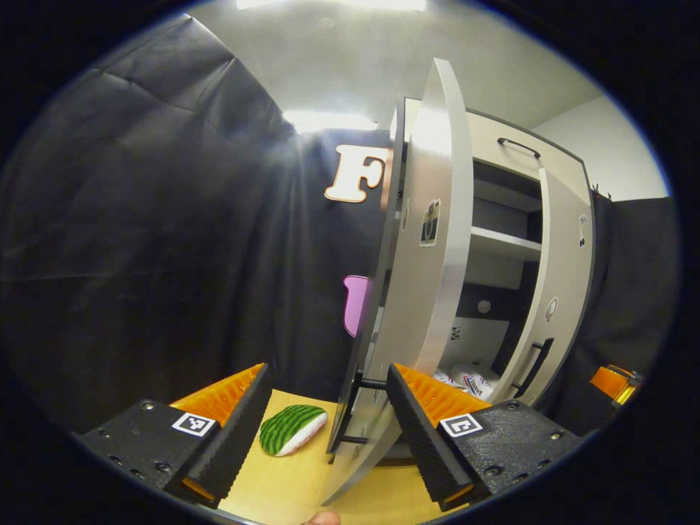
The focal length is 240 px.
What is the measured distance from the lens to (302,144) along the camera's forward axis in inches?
39.42

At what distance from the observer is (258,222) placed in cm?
82.1

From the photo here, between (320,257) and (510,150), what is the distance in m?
0.791

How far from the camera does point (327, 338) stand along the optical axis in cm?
91.3

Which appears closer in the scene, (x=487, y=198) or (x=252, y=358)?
(x=487, y=198)

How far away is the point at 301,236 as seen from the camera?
3.149ft

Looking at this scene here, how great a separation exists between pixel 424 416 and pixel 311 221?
3.087 ft

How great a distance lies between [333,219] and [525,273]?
0.763 meters

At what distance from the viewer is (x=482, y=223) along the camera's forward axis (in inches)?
24.91

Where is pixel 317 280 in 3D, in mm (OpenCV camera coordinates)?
(-131, 83, 937)

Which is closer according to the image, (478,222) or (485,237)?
(485,237)

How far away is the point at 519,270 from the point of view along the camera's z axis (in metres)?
0.613

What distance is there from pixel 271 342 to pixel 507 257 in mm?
933

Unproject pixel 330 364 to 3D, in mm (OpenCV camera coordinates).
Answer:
(-75, 490, 902)

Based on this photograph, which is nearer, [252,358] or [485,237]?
[485,237]

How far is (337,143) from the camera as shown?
99.1 cm

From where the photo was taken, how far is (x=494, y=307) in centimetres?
62.4
